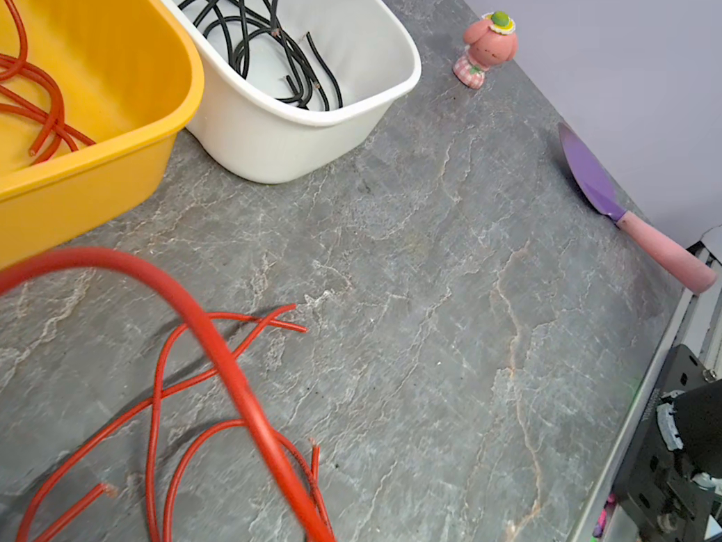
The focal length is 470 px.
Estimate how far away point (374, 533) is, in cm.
22.8
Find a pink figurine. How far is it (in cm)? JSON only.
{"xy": [492, 41], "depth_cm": 44.0}
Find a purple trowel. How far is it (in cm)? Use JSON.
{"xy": [677, 261], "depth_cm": 46.0}
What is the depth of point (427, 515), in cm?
24.6
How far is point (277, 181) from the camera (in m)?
0.28
